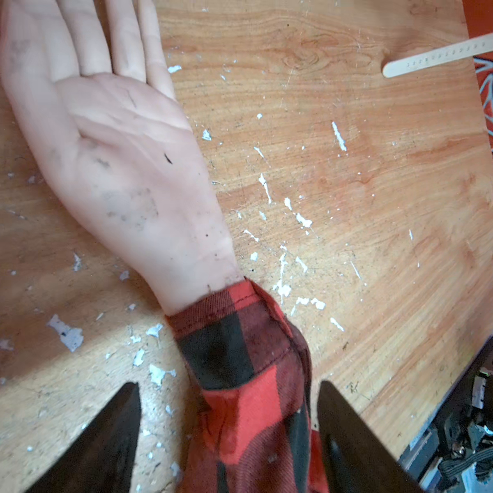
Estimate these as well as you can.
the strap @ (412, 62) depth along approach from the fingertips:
0.273 m
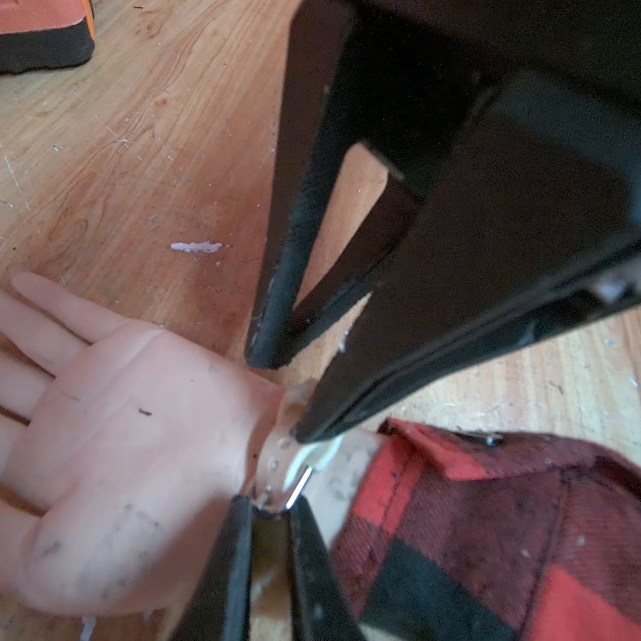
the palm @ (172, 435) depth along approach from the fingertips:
0.023 m
